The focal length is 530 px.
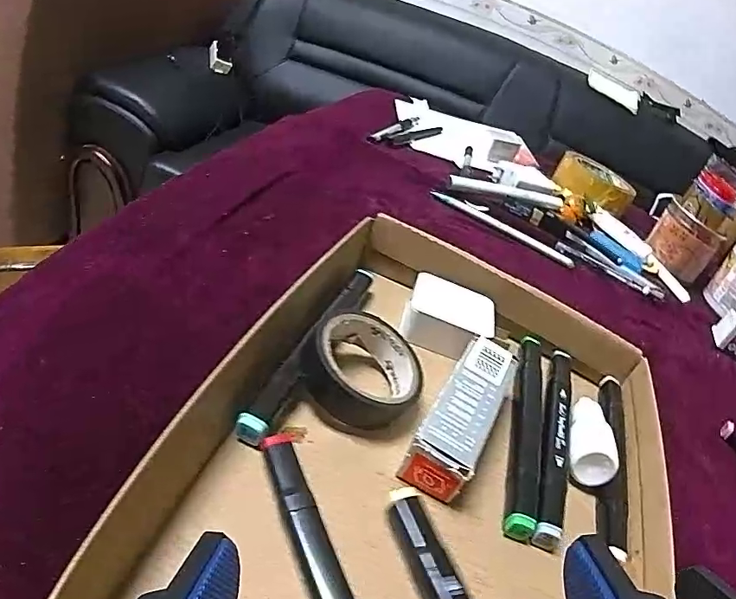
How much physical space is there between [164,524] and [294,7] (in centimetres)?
165.1

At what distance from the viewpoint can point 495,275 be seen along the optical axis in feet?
1.089

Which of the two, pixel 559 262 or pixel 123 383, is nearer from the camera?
pixel 123 383

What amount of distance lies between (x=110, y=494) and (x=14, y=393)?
6.9 centimetres

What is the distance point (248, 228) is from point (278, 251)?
0.097 feet

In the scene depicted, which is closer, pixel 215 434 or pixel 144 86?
pixel 215 434

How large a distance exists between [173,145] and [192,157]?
0.061 meters

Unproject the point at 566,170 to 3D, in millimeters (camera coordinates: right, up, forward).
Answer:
(251, 174, 644)

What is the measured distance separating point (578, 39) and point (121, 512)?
6.034 feet

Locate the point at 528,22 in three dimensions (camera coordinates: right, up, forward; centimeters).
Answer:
(50.5, 94.4, 154.5)

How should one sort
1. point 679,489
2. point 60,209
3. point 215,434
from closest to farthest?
1. point 215,434
2. point 679,489
3. point 60,209

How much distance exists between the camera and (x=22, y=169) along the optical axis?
111.3cm

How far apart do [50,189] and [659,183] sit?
5.799 ft

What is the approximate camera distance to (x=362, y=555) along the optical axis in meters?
0.190

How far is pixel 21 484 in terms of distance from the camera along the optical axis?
165 mm

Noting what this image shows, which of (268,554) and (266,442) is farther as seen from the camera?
(266,442)

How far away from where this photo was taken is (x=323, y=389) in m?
0.230

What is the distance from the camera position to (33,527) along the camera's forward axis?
154mm

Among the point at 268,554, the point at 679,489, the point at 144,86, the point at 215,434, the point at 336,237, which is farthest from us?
the point at 144,86

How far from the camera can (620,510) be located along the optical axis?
23.4 cm

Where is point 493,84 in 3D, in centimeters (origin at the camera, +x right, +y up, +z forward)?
(35.5, 64.9, 145.8)

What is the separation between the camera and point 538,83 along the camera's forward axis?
1.439 metres

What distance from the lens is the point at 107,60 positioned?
1.191 meters
